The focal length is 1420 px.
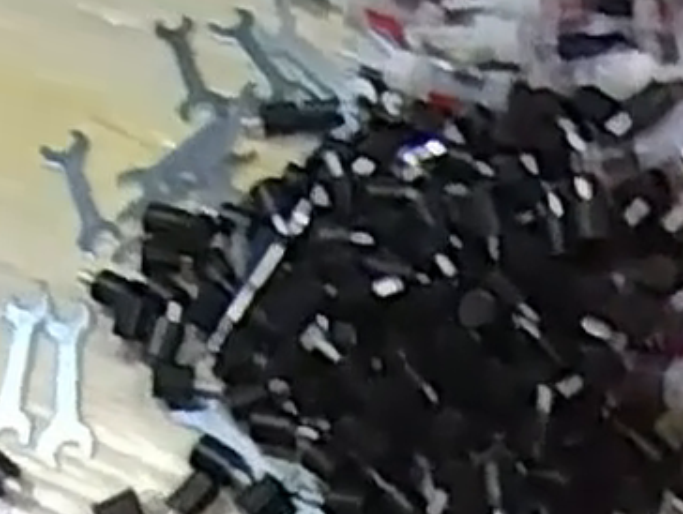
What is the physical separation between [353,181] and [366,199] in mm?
18

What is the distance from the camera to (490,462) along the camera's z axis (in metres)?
0.673

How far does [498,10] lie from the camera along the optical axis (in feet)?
2.830

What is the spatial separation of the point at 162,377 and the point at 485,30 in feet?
0.946

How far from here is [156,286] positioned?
78.4cm

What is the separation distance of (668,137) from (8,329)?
367mm

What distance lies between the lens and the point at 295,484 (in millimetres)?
704

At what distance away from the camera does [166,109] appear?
87.8cm

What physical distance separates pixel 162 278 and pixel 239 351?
79 mm

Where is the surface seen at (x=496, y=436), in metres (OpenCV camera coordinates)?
(0.074, 0.085, 0.673)

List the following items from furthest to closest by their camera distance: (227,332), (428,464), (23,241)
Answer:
1. (23,241)
2. (227,332)
3. (428,464)

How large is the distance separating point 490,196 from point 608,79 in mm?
87

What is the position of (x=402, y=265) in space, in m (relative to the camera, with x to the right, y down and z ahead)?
(0.031, 0.004, 0.721)

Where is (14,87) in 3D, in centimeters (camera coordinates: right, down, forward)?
(-21.3, -11.0, 93.8)

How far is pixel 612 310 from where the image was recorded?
27.95 inches

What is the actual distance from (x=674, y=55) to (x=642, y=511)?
0.782ft

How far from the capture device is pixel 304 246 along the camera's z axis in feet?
2.459

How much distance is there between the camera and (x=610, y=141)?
2.401 feet

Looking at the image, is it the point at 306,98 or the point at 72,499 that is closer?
the point at 72,499

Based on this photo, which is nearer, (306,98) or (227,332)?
(227,332)

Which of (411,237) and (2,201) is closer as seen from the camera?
(411,237)

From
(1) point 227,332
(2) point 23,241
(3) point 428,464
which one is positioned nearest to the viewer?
(3) point 428,464

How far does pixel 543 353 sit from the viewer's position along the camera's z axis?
693 mm
